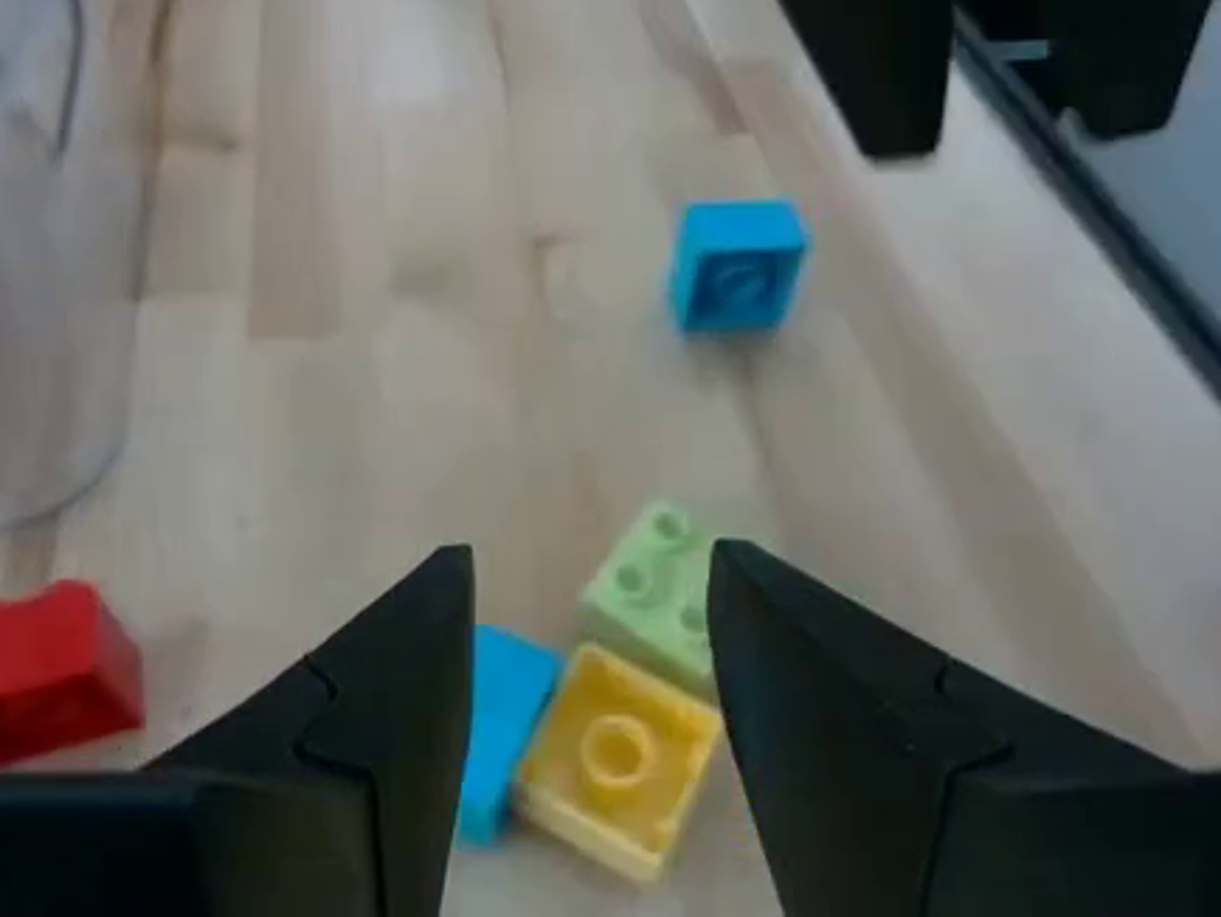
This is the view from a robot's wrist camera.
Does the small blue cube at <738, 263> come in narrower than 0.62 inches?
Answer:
no
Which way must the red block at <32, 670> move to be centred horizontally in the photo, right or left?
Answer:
right
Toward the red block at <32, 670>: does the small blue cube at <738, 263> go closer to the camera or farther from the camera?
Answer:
closer
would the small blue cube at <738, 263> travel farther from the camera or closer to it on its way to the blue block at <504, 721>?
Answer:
closer
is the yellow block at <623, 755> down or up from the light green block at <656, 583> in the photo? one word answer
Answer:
down
